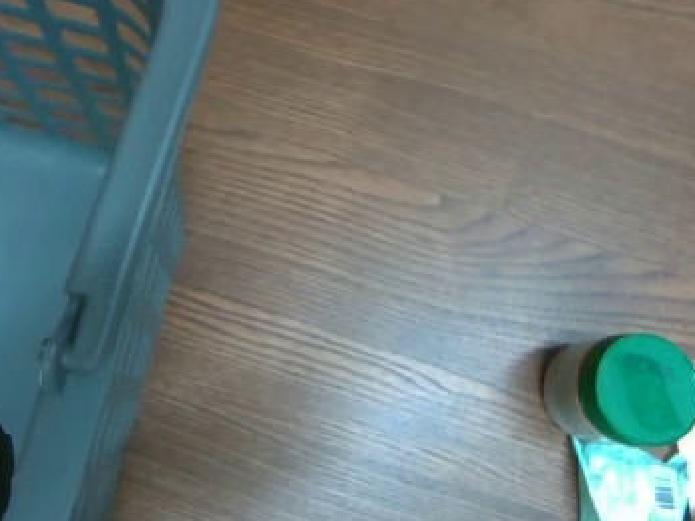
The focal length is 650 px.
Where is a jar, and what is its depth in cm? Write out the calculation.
Pixel: (620, 380)
Opposite edges: (621, 337), (621, 442)
Span in pixels = 442 - 337 = 105 px
Physical span ≈ 6.0 cm
Distance = focal length · physical span / span in pixels = 650 · 6.0 / 105 = 37.1 cm
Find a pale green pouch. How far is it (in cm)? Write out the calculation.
Pixel: (634, 486)
Opposite edges: (580, 507), (686, 507)
Span in pixels = 686 - 580 = 106 px
Physical span ≈ 6.7 cm
Distance = focal length · physical span / span in pixels = 650 · 6.7 / 106 = 41.1 cm
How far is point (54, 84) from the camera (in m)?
0.353
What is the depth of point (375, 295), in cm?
46.0
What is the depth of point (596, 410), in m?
0.376
